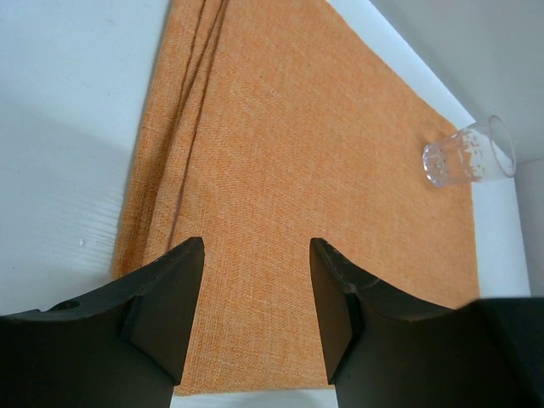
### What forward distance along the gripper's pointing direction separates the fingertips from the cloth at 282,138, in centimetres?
Approx. 15.3 cm

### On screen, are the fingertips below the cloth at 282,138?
Yes

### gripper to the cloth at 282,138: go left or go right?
Right

